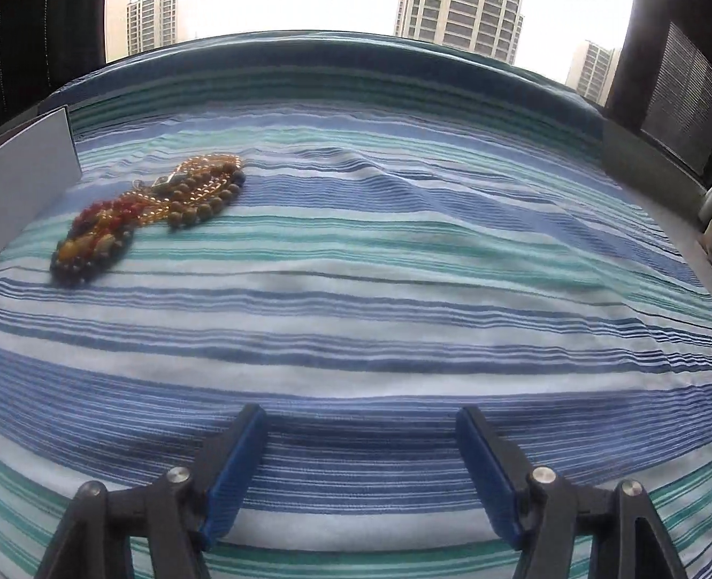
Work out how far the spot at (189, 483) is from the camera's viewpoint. approximately 2.5 inches
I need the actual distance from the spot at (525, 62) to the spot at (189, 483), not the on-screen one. approximately 167.0 inches
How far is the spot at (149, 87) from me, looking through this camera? approximately 17.0 inches
